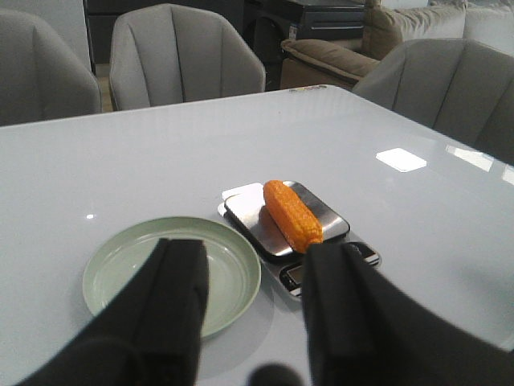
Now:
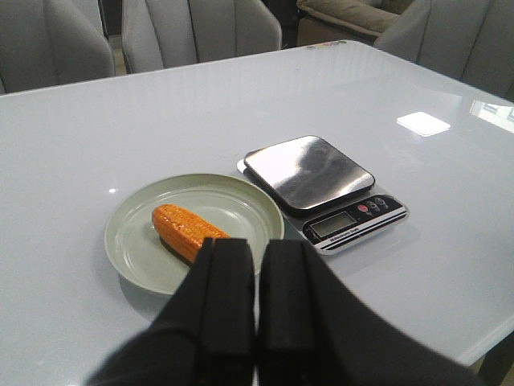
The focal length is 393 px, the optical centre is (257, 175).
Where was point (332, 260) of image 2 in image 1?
hidden
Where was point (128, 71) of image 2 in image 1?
[114, 106]
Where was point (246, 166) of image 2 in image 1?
[226, 210]
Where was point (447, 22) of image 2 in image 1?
[421, 71]
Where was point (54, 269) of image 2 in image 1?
[29, 313]
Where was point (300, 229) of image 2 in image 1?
[277, 275]
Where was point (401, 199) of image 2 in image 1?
[374, 246]
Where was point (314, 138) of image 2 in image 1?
[292, 184]
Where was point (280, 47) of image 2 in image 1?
[264, 87]
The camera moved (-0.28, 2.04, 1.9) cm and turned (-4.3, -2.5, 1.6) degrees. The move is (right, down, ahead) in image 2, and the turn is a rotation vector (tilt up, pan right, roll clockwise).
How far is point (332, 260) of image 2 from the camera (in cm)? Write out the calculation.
Match in image 1: hidden, so can't triangulate
Estimated depth ≈ 44.7 cm
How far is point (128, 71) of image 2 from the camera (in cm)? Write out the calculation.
Match in image 1: (114, 106)
Lens distortion: small
With the camera's turn undone = (114, 106) rotated by (4.3, 2.5, -1.6) degrees = (129, 80)
Shift in y = 80 - 71 = 9 px, too small to triangulate
Estimated depth ≈ 105.5 cm
